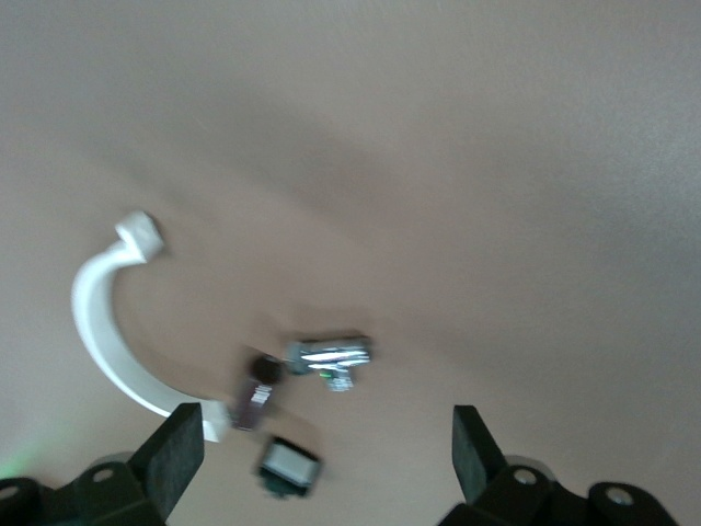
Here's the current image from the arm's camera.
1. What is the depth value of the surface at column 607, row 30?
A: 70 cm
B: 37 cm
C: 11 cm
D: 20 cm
D: 20 cm
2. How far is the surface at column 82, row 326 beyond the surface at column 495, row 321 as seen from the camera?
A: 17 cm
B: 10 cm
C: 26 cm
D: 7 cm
D: 7 cm
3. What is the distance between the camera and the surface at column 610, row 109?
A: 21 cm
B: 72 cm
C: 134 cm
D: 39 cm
A: 21 cm
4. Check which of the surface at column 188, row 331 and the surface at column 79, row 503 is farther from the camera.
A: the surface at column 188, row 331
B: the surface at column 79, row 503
A: the surface at column 188, row 331
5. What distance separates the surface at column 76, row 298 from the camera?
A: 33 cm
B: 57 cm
A: 33 cm
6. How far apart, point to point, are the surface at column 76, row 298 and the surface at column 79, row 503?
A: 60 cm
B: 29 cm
B: 29 cm
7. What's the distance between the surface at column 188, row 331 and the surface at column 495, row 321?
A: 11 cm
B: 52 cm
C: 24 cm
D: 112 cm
C: 24 cm
